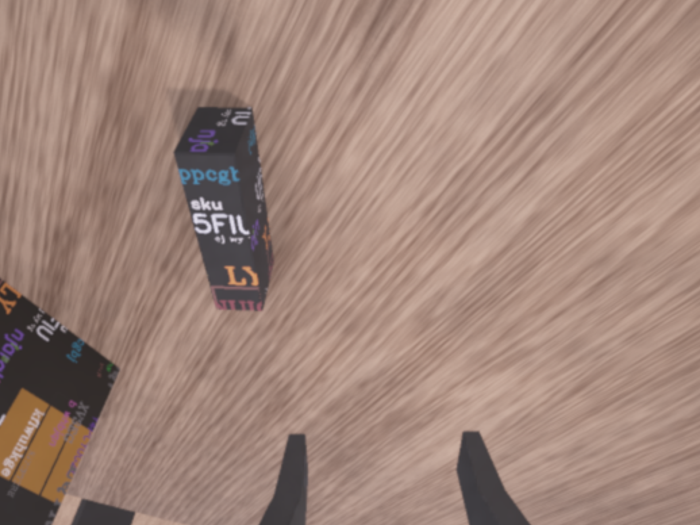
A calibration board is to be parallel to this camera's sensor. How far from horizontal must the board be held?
42 degrees

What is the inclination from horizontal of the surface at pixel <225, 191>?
0 degrees

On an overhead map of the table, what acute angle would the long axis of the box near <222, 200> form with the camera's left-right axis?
90 degrees

